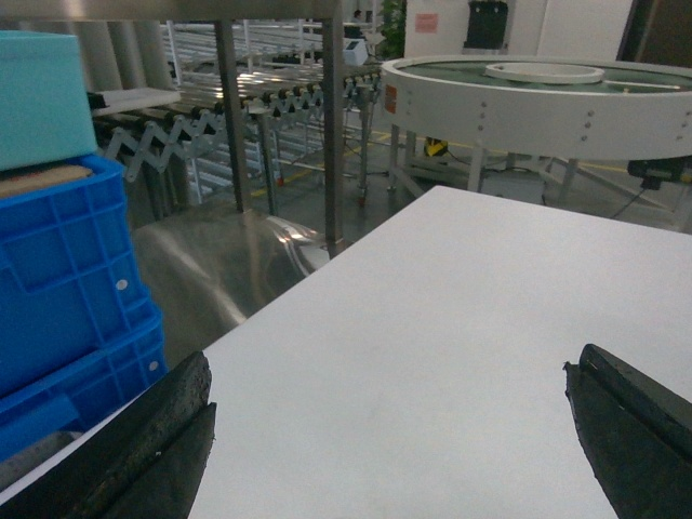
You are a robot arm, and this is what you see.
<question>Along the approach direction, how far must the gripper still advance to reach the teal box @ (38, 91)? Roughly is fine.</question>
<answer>0.32 m or so.</answer>
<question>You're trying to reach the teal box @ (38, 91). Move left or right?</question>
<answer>Looks like left.</answer>
